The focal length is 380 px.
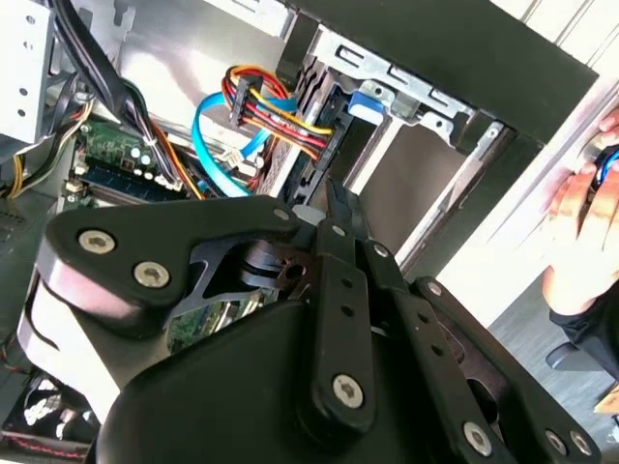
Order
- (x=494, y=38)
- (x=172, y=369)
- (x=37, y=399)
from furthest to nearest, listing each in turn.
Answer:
1. (x=37, y=399)
2. (x=494, y=38)
3. (x=172, y=369)

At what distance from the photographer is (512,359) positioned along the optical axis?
101 millimetres

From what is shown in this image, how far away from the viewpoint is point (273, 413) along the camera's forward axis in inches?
2.46

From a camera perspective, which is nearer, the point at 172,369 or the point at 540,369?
the point at 172,369

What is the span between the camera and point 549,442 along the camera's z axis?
7.7 cm

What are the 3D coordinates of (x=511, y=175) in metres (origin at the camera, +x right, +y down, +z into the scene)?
(0.101, -0.027, 0.189)

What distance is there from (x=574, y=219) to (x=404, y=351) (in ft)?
1.249

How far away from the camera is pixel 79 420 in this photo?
0.341 m

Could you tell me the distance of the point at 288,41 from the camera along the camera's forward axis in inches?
6.08

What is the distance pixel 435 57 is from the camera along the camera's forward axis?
0.158 meters

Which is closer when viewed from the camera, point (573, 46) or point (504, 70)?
point (504, 70)

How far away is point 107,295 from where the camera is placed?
0.212ft

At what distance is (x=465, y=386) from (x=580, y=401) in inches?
111.16

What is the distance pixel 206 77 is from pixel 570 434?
32.6cm

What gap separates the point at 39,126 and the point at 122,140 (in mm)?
158

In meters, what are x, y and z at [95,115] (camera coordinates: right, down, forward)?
(-0.182, -0.098, 0.324)

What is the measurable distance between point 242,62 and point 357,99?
0.572ft

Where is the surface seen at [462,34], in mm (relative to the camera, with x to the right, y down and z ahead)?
(63, -79, 154)

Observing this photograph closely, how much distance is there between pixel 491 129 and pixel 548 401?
13.2cm

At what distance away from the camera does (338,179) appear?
8.25 inches

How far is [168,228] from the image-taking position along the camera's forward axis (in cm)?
8.5

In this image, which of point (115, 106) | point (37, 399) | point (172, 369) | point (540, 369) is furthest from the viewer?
point (540, 369)

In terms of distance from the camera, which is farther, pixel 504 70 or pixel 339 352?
pixel 504 70
